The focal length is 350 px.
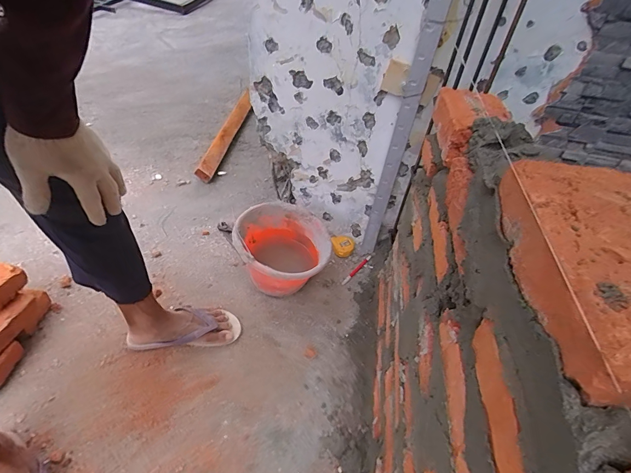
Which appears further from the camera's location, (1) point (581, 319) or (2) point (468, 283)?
(2) point (468, 283)

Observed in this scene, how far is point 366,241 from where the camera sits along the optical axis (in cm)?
108.2

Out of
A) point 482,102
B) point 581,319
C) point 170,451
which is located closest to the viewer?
point 581,319

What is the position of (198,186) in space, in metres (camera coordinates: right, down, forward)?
(-0.421, -0.179, 1.265)

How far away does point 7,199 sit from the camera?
1108mm

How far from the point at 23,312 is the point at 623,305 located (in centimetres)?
99.8

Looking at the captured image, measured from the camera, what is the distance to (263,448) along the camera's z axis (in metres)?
0.679

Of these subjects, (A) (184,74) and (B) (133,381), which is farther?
(A) (184,74)

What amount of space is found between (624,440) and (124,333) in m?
0.906

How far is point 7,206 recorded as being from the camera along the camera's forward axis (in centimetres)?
108.6

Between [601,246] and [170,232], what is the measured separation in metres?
1.077

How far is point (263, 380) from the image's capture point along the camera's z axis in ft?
2.544

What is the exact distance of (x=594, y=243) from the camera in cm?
22.4

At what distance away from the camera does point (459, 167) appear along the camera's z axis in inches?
16.62

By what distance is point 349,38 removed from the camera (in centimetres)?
73.4

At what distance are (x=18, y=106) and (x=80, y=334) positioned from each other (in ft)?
1.998

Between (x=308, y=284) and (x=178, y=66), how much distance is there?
1.857 meters

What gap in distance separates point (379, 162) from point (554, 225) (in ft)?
2.265

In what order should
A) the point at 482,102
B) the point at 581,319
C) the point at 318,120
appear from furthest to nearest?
the point at 318,120, the point at 482,102, the point at 581,319

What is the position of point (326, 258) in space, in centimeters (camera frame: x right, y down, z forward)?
(2.6, 5.5, 86.6)

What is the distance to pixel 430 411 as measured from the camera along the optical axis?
372mm

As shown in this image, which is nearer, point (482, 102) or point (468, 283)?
point (468, 283)

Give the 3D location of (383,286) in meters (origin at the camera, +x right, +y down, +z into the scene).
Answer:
(0.169, 0.125, 0.877)
